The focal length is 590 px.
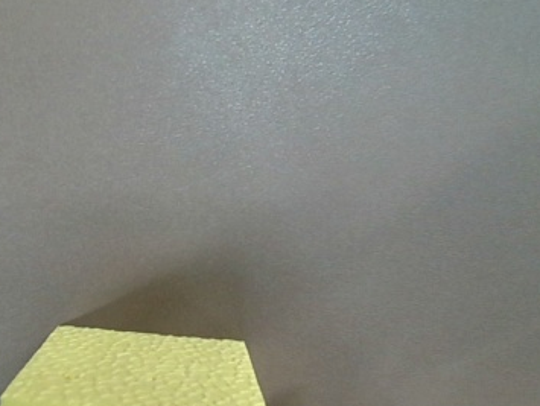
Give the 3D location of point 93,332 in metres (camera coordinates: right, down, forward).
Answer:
(-0.054, 0.040, 0.176)

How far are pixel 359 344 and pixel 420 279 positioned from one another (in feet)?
0.094

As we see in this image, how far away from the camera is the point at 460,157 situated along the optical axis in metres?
0.195

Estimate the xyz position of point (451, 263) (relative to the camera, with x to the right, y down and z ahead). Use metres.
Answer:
(0.057, 0.020, 0.196)

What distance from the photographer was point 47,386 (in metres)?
0.127

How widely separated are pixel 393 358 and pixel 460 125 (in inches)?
3.04

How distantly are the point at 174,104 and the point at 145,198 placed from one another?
3.1 centimetres

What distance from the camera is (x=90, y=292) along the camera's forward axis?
18.0 cm

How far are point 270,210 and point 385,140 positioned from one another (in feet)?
0.139

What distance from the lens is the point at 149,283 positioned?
182 millimetres

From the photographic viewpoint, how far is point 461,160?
195 mm

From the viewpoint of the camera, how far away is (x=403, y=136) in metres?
0.192

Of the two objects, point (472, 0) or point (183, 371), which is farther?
point (472, 0)

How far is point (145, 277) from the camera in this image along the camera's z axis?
0.182 metres

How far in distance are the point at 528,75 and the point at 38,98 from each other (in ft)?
0.504

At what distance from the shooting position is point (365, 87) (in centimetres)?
18.9

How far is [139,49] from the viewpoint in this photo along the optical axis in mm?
178

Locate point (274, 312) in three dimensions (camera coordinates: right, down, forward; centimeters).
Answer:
(0.1, 3.5, 18.9)

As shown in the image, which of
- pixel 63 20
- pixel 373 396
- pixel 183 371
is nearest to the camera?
pixel 183 371

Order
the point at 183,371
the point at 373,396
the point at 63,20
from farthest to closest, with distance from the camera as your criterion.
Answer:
the point at 373,396
the point at 63,20
the point at 183,371

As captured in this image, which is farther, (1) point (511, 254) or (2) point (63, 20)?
(1) point (511, 254)
